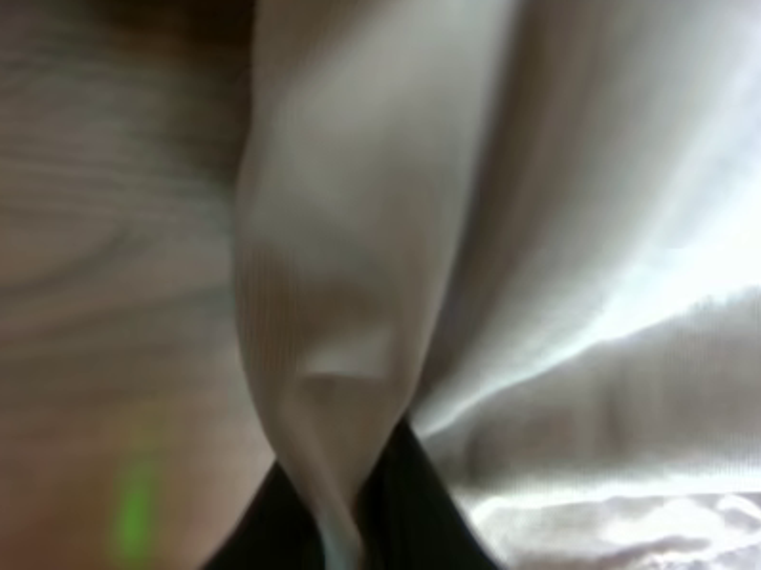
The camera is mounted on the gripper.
How far is the cloth at <601, 253> beyond where the jaws currently end, along the gripper axis? -> 1.2 cm
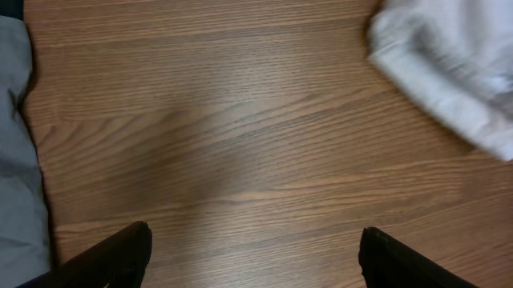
How far is the cloth at <442, 39> beyond where the jaws currently end, along the gripper axis? -> 28.9 cm
